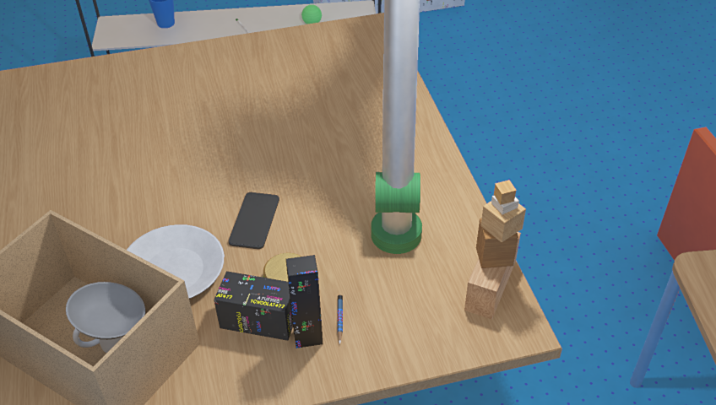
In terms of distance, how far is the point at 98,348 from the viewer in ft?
4.734

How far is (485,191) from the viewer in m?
2.588

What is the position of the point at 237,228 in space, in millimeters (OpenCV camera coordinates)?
(-233, 50, 1633)

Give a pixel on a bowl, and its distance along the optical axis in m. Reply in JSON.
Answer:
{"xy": [105, 310], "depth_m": 1.376}

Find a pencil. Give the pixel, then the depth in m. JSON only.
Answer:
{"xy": [339, 317], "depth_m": 1.476}

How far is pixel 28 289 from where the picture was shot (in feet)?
4.805

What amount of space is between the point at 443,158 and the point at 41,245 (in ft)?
2.673

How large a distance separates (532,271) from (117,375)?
1.385m

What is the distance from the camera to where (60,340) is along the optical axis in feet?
4.778

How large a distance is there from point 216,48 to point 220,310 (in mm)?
863

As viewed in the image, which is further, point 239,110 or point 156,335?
point 239,110

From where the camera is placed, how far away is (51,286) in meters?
1.514

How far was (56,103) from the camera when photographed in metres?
1.931

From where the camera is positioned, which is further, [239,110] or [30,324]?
[239,110]

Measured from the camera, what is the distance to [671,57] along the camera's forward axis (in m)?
3.072

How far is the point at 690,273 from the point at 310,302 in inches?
33.87

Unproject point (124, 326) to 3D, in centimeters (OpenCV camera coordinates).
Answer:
(-37.7, 20.0, 136.0)

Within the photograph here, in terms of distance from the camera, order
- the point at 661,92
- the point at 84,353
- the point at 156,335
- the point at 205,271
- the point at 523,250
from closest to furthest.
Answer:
the point at 156,335
the point at 84,353
the point at 205,271
the point at 523,250
the point at 661,92

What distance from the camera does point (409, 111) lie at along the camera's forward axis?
4.714ft
